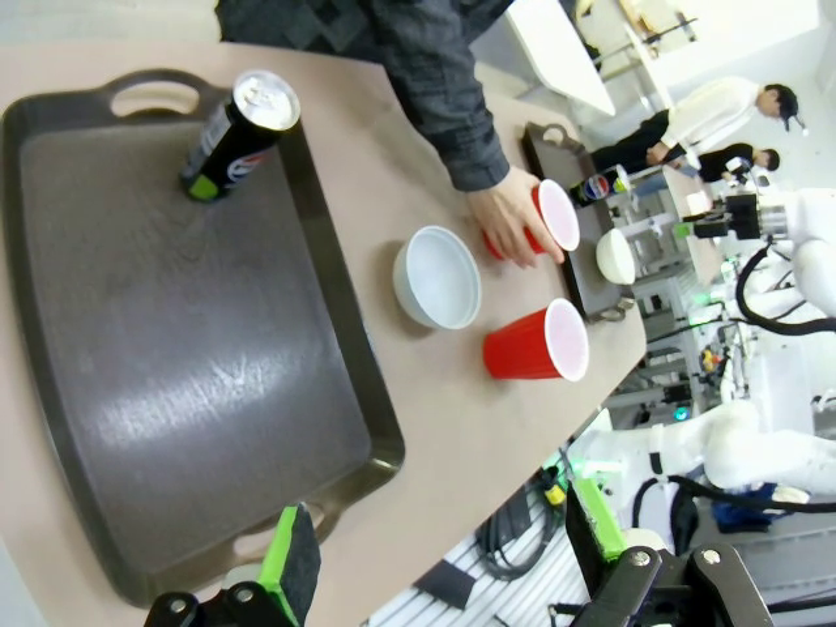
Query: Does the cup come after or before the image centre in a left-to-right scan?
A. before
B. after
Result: B. after
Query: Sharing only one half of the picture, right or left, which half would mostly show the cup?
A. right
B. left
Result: A. right
